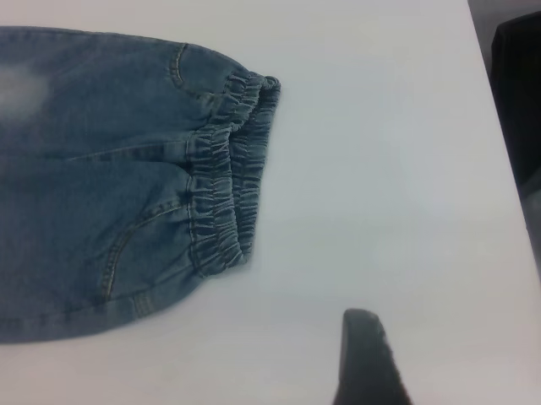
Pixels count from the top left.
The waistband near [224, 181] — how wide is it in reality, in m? Around 0.068 metres across.
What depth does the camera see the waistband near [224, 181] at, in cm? 49.8 centimetres from the camera.
